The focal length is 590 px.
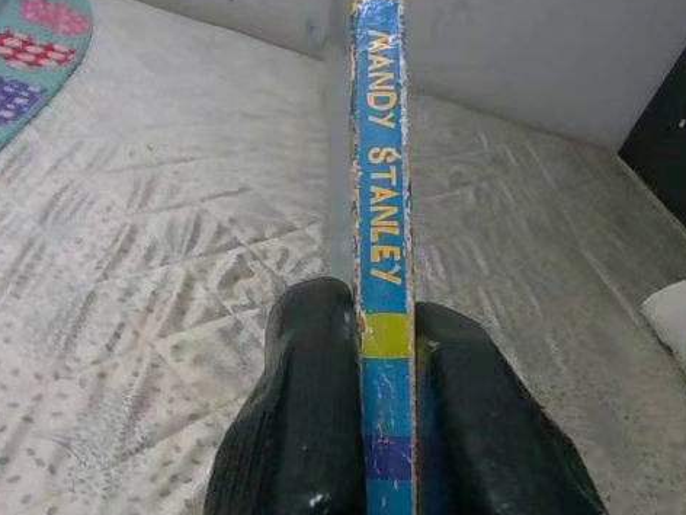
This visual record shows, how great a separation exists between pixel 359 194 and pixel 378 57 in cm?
2.6

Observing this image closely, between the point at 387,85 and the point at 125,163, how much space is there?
753mm

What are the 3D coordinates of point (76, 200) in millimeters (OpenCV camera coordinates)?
(-310, -66, 687)

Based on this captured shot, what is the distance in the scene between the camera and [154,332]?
56.6 centimetres

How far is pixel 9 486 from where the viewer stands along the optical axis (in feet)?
1.341

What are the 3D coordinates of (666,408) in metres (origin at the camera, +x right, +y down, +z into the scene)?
(0.418, 0.195, 0.758)

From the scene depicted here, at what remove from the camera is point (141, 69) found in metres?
1.031

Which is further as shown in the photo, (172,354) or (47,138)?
(47,138)

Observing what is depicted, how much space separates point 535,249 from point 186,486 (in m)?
0.716

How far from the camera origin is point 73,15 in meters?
1.103

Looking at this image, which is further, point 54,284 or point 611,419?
point 611,419

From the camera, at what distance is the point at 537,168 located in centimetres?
128.4

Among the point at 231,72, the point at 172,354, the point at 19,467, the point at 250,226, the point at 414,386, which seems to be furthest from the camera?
the point at 231,72

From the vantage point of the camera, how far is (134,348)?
541 mm

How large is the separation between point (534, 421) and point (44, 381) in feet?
1.655

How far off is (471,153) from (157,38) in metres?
0.667

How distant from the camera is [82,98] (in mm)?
885

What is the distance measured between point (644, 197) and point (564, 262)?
1.694ft

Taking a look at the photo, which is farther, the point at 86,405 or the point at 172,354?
the point at 172,354

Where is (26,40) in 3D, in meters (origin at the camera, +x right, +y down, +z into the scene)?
(-0.514, -0.353, 0.970)

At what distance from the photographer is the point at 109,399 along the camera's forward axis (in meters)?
0.491

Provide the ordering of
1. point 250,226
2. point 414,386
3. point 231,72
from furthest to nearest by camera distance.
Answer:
point 231,72 > point 250,226 > point 414,386

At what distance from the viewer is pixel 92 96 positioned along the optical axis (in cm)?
89.9
